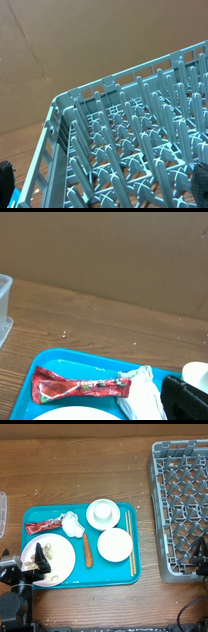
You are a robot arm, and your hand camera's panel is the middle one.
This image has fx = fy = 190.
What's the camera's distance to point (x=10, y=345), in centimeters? About 32.1 cm.
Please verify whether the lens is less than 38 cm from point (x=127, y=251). Nope
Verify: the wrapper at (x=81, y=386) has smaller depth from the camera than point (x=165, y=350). Yep
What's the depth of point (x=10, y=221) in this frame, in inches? Approximately 19.9 in.
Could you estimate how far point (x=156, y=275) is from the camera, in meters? It's 0.597 m away.
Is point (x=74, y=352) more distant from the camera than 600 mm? Nope
